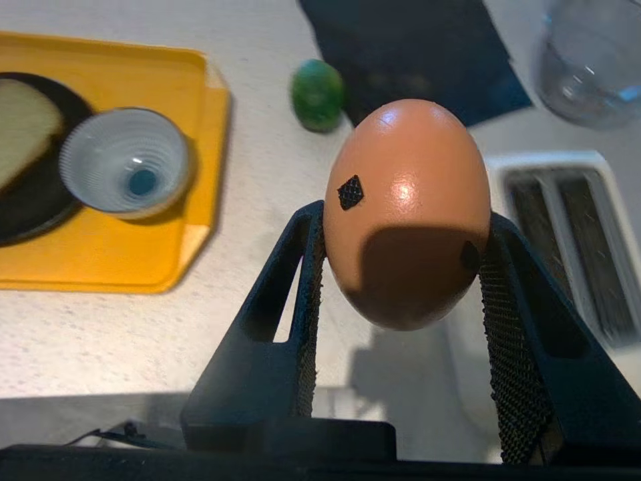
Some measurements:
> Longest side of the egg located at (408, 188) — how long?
Physically, the egg located at (408, 188) is about 2.3 inches in length.
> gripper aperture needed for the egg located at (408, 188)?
A gripper closing on the egg located at (408, 188) needs an opening of about 1.6 inches.
